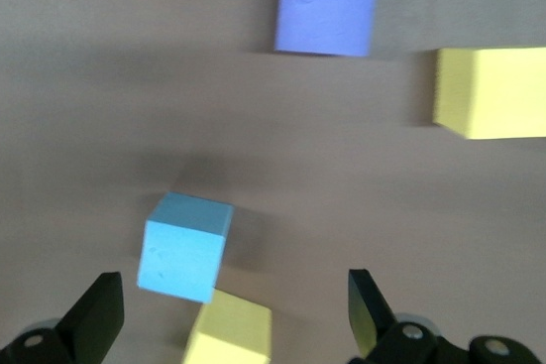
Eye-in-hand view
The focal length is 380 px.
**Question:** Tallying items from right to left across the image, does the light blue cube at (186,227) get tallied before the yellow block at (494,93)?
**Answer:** no

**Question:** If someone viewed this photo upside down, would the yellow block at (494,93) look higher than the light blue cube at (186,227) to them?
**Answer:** no

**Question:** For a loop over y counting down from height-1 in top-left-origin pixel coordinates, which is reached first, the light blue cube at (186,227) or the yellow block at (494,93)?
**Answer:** the light blue cube

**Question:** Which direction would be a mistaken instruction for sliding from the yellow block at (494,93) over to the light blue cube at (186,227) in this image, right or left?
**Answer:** right

